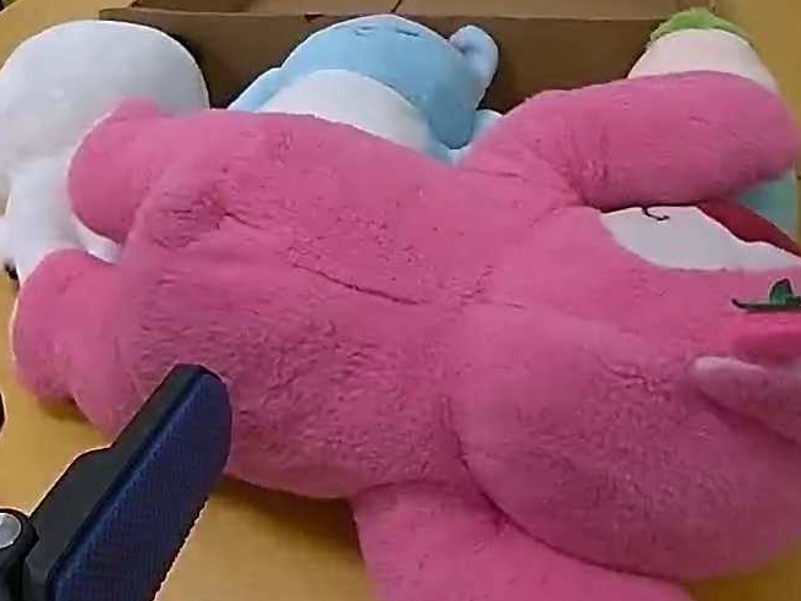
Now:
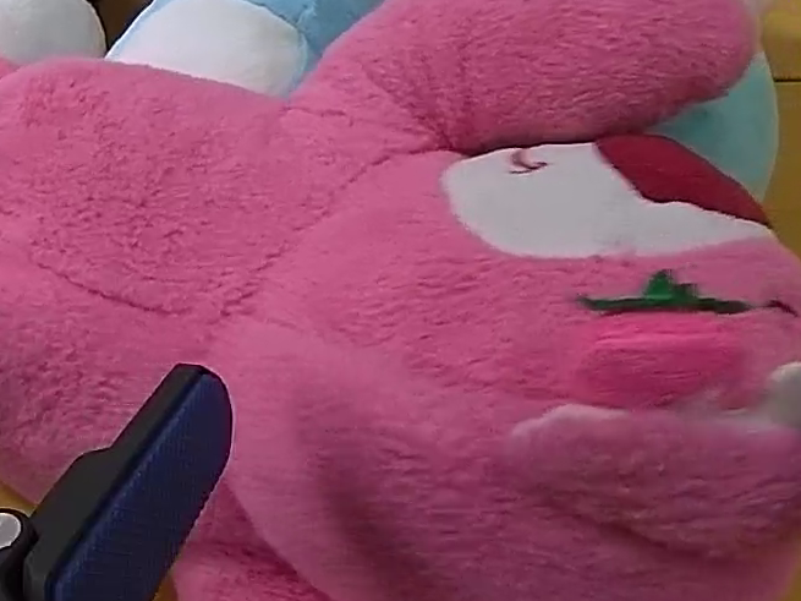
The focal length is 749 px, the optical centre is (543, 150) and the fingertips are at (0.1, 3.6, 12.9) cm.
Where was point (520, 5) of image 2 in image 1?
[643, 110]
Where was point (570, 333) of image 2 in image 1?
[717, 316]
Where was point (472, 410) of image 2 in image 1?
[669, 354]
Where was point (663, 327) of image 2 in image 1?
[774, 318]
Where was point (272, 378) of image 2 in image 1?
[516, 341]
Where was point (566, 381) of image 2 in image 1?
[722, 345]
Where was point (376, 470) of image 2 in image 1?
[599, 397]
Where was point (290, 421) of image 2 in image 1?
[536, 366]
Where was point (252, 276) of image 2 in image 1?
[479, 278]
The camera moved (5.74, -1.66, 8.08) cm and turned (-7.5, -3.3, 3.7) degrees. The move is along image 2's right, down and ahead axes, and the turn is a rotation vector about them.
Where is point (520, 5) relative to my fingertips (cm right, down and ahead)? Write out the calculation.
Same point in image 1: (643, 110)
Lens distortion: small
Corrected for the turn = (643, 110) rotated by (7.5, 3.3, -3.7) degrees = (683, 2)
Disparity in x = 683 - 520 = 163 px
Pixels from centre = 683 - 543 = 140 px
Depth = (focal length * move right - pixels from centre * move ahead) / disparity = (749 * 5.74 - 140 * 8.08) / 163 = (4299.26 - 1131.2) / 163 = 3168.06 / 163 = 19.4 cm
Right of the camera = (x - centre x) * depth / focal length = (520 - 543) * 19.4 / 749 = -0.6 cm
Down from the camera = (y - centre y) * depth / focal length = (5 - 150) * 19.4 / 749 = -3.8 cm
From the fingertips = (right, down, depth) - fingertips = (-0.6, -3.8, 19.4) - (0.1, 3.6, 12.9) = (-0.7, -7.4, 6.5) cm
Between the fingers? no
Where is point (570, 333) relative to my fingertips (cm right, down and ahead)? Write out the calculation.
Same point in image 1: (717, 316)
Lens distortion: small
Corrected for the turn = (717, 316) rotated by (7.5, 3.3, -3.7) degrees = (767, 204)
Disparity in x = 767 - 570 = 197 px
Pixels from centre = 767 - 543 = 224 px
Depth = (focal length * move right - pixels from centre * move ahead) / disparity = (749 * 5.74 - 224 * 8.08) / 197 = (4299.26 - 1809.92) / 197 = 2489.34 / 197 = 12.6 cm
Right of the camera = (x - centre x) * depth / focal length = (570 - 543) * 12.6 / 749 = 0.5 cm
Down from the camera = (y - centre y) * depth / focal length = (333 - 150) * 12.6 / 749 = 3.1 cm
From the fingertips = (right, down, depth) - fingertips = (0.5, 3.1, 12.6) - (0.1, 3.6, 12.9) = (0.4, -0.5, -0.3) cm
Between the fingers? yes
